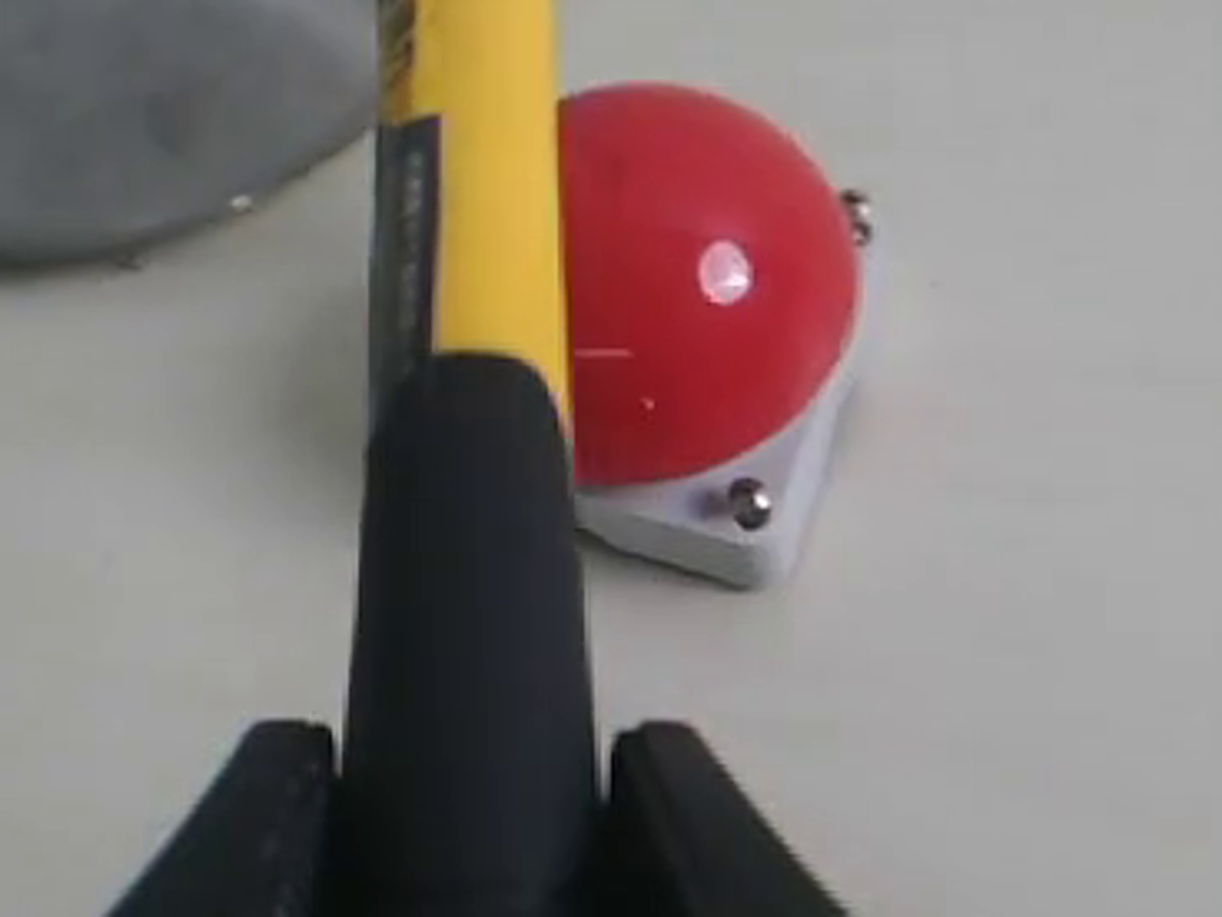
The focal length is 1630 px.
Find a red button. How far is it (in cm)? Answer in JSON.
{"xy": [708, 237], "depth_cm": 31.5}
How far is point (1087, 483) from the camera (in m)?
0.341
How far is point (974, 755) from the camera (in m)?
0.318
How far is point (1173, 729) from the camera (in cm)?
31.0
